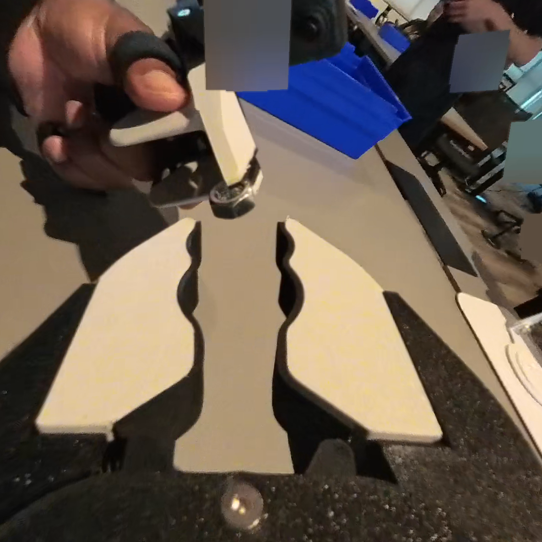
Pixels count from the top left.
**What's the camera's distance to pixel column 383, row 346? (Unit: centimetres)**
Pixel column 383, row 346 sits about 8cm away.

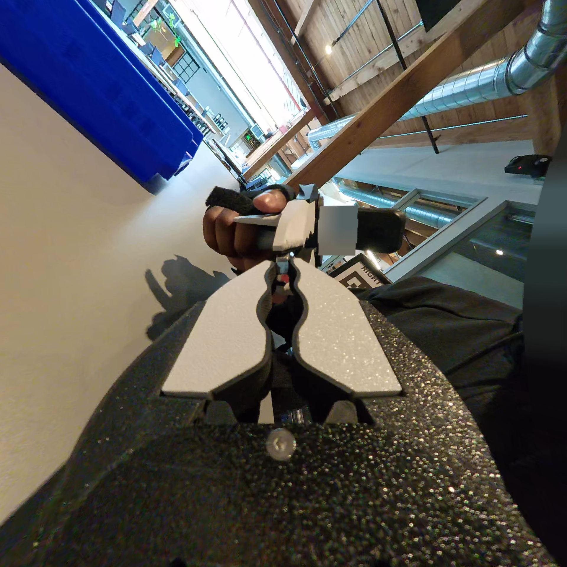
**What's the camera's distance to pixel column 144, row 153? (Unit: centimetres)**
Pixel column 144, row 153 sits about 34cm away.

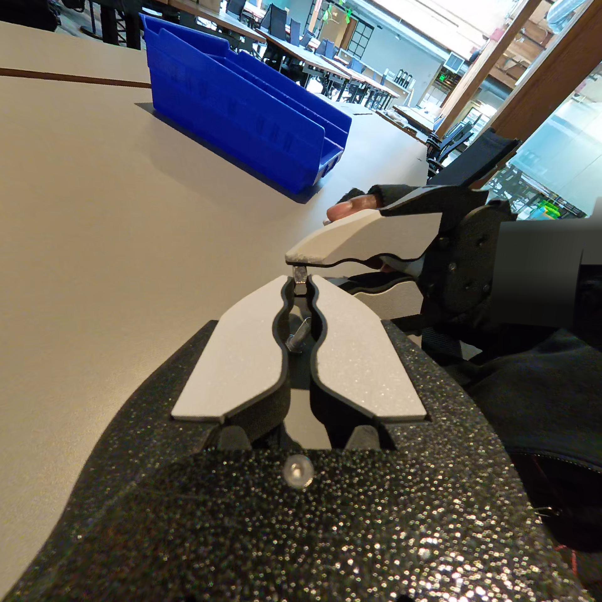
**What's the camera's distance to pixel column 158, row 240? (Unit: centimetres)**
Pixel column 158, row 240 sits about 23cm away.

